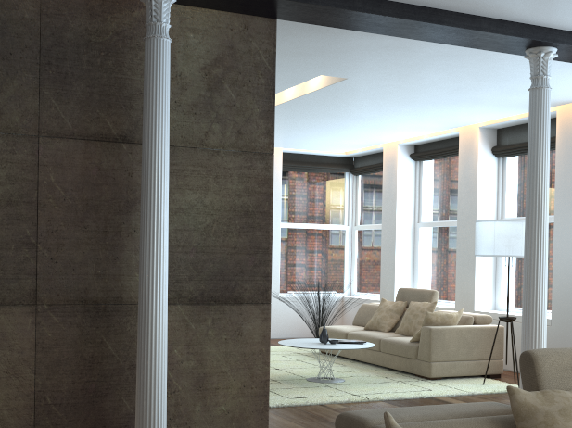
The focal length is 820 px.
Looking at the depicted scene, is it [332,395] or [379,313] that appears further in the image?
[379,313]

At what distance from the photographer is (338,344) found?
8569 millimetres

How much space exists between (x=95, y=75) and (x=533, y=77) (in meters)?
3.22

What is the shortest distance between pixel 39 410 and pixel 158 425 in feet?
2.36

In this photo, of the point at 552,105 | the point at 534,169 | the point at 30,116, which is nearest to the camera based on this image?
the point at 30,116

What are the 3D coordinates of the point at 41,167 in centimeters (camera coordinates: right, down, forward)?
(-146, -28, 489)

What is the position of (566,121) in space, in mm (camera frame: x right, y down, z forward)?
(3076, -1003, 9181)

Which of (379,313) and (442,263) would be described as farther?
(442,263)

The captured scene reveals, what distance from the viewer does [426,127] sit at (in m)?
10.6

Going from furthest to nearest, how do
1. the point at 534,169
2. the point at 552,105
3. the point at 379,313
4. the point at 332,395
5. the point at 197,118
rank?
the point at 379,313, the point at 552,105, the point at 332,395, the point at 534,169, the point at 197,118

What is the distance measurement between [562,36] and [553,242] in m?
3.67

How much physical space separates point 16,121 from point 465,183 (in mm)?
7065

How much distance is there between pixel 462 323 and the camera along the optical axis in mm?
9248

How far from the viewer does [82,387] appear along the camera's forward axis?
4931 mm

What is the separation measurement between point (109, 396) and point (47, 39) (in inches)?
86.4

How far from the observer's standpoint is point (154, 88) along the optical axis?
193 inches

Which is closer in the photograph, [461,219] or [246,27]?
[246,27]

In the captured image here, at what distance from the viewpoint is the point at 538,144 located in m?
6.17

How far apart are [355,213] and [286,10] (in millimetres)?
8750

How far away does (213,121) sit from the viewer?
5.37 metres

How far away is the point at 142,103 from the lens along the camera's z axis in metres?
5.17

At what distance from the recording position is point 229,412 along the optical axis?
5337 millimetres

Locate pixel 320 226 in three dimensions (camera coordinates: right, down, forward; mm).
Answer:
(569, 212, 13698)
